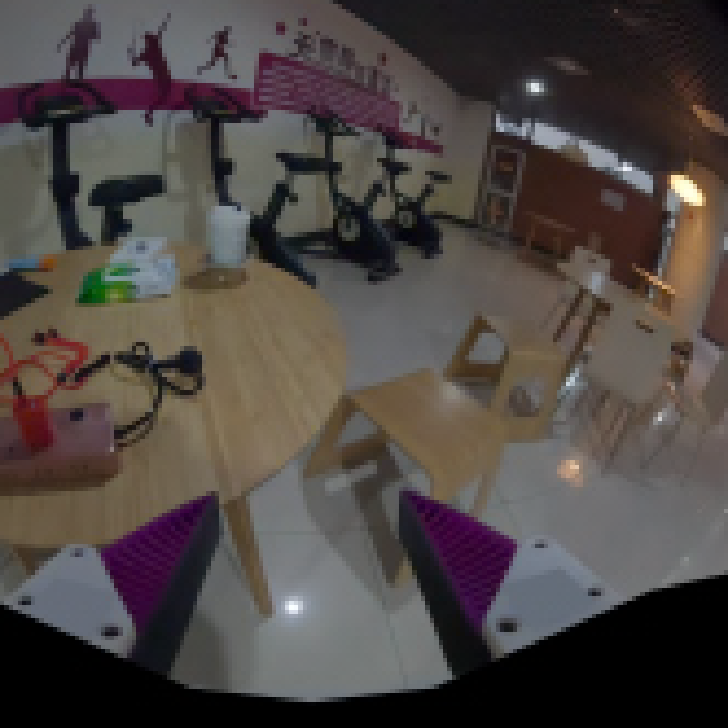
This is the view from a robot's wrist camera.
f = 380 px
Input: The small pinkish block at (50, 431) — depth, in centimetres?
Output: The small pinkish block at (50, 431) sits about 28.1 cm away.
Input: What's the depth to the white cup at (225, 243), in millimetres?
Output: About 722 mm from the camera.
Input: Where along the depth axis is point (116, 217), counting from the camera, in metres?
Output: It's 1.120 m away.
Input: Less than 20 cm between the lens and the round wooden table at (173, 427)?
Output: No
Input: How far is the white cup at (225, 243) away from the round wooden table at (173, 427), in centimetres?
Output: About 46.2 cm, straight-line.
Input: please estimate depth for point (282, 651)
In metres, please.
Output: Close to 0.816 m.
